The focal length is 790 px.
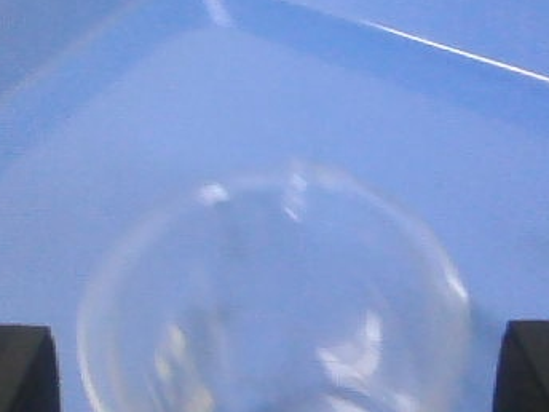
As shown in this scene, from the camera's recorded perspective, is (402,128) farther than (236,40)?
No

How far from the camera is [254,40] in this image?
0.237 metres

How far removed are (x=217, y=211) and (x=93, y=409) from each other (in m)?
0.056

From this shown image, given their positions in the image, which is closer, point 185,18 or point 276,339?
point 276,339

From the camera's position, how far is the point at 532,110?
20.5cm

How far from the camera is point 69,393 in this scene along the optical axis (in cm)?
16.6

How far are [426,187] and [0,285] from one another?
10.3 cm

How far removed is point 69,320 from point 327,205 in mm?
65

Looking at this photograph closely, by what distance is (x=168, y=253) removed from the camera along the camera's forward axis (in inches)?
7.33

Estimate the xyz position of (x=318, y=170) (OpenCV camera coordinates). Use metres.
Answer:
(0.011, -0.009, 0.200)

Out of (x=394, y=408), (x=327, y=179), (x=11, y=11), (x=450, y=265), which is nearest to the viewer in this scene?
(x=394, y=408)

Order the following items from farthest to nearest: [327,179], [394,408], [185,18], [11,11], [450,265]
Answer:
[185,18]
[11,11]
[327,179]
[450,265]
[394,408]

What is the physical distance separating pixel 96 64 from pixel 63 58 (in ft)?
0.034

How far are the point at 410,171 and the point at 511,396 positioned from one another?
97 mm

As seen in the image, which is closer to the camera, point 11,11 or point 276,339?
point 276,339

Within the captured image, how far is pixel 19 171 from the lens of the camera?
209mm

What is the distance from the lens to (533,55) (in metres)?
0.205

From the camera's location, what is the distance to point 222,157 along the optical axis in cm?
20.6

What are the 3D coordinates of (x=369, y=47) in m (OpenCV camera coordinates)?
(0.028, -0.046, 0.227)

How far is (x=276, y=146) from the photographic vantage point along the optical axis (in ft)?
0.679

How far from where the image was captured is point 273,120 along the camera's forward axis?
214 millimetres

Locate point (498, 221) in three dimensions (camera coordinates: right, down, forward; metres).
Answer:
(0.052, 0.003, 0.184)

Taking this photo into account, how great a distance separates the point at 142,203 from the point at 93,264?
0.82 inches
